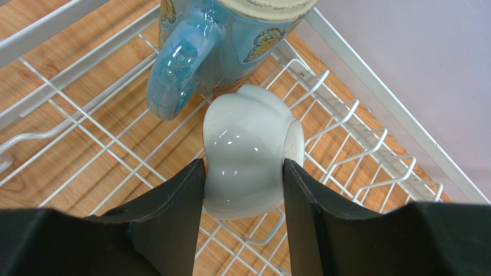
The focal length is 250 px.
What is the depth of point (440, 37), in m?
0.23
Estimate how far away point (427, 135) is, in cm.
21.2
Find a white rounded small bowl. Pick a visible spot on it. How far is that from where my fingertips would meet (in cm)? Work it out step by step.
Where the fingertips would meet: pixel (241, 165), depth ≈ 14.9 cm
White rounded small bowl: pixel (253, 131), depth ≈ 14.0 cm
Ahead = object depth − fingertip depth = 14.0 − 14.9 = -0.9 cm
Right of the fingertips ≈ 0.7 cm
Down from the fingertips ≈ -2.0 cm
Straight-line distance = √(ahead² + right² + down²) = √((-0.9)² + 0.7² + (-2.0)²) = 2.3 cm
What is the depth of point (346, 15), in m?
0.27
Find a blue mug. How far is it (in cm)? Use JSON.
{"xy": [220, 35], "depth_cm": 12.4}
